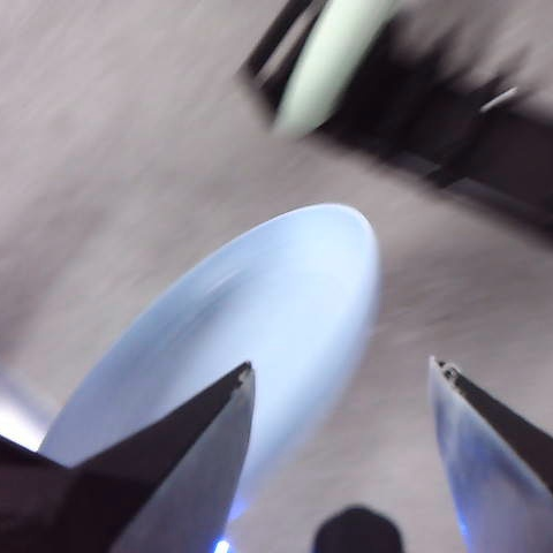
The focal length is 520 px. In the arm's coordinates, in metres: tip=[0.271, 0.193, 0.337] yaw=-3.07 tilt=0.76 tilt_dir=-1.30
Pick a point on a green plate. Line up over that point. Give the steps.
Green plate: pixel (332, 59)
Where the gripper would land: (419, 448)
Error right in the image: about -0.044 m
Error up in the image: about 0.259 m
Image right, in the arm's axes = (cos(yaw), sin(yaw)) = (cos(-3.07), sin(-3.07)) = (-0.997, -0.072)
Image up, in the arm's axes = (-sin(yaw), cos(yaw)) = (0.072, -0.997)
Move = error right * image right + error up * image up = -0.044 * (-0.997, -0.072) + 0.259 * (0.072, -0.997) = (0.063, -0.255) m
Goal = tip + move = (0.271, 0.193) + (0.063, -0.255) = (0.334, -0.062) m
Length of the move = sqrt(0.063^2 + (-0.255)^2) = 0.263 m
Already lined up (within 0.02 m)? 0.263 >= 0.02, so no
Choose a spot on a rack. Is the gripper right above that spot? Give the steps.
Rack: pixel (527, 151)
Where the gripper would land: (419, 448)
Error right in the image: about 0.111 m
Error up in the image: about 0.261 m
Image right, in the arm's axes = (cos(yaw), sin(yaw)) = (cos(-3.07), sin(-3.07)) = (-0.997, -0.072)
Image up, in the arm's axes = (-sin(yaw), cos(yaw)) = (0.072, -0.997)
Move = error right * image right + error up * image up = 0.111 * (-0.997, -0.072) + 0.261 * (0.072, -0.997) = (-0.092, -0.268) m
Goal = tip + move = (0.271, 0.193) + (-0.092, -0.268) = (0.179, -0.075) m
Length of the move = sqrt((-0.092)^2 + (-0.268)^2) = 0.283 m
Lined up (within 0.02 m)? 0.283 >= 0.02, so no
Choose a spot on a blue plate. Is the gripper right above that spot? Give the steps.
Blue plate: pixel (263, 312)
Where the gripper would land: (419, 448)
Error right in the image: about -0.101 m
Error up in the image: about 0.085 m
Image right, in the arm's axes = (cos(yaw), sin(yaw)) = (cos(-3.07), sin(-3.07)) = (-0.997, -0.072)
Image up, in the arm's axes = (-sin(yaw), cos(yaw)) = (0.072, -0.997)
Move = error right * image right + error up * image up = -0.101 * (-0.997, -0.072) + 0.085 * (0.072, -0.997) = (0.107, -0.077) m
Goal = tip + move = (0.271, 0.193) + (0.107, -0.077) = (0.378, 0.116) m
Length of the move = sqrt(0.107^2 + (-0.077)^2) = 0.132 m
Lined up (within 0.02 m)? 0.132 >= 0.02, so no
